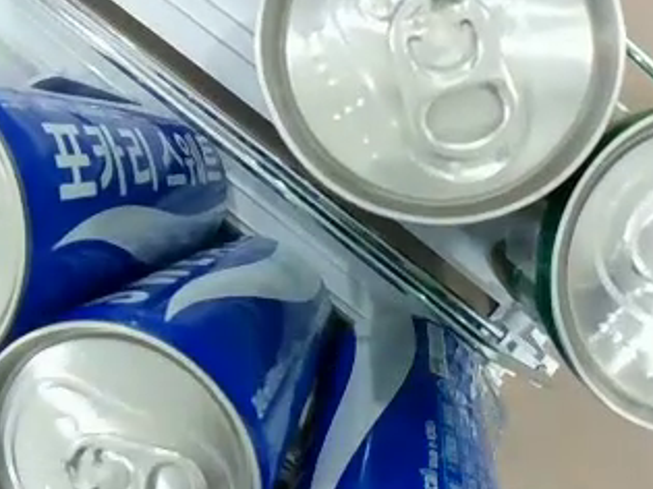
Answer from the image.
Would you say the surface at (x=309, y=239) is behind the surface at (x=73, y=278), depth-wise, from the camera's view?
yes

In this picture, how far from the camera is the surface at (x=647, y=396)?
~106 mm

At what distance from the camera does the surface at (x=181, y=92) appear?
~243 mm

